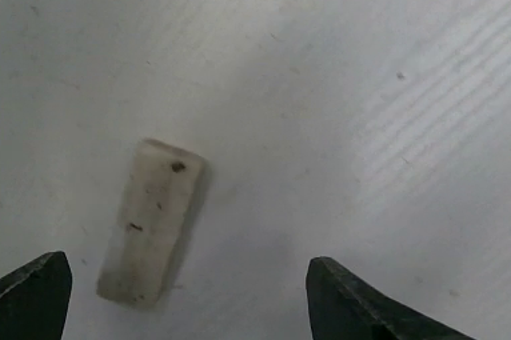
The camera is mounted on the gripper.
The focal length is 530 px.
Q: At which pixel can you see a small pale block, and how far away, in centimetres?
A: <152, 224>, 16.3 centimeters
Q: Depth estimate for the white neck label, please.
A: The camera can't see the white neck label from here.
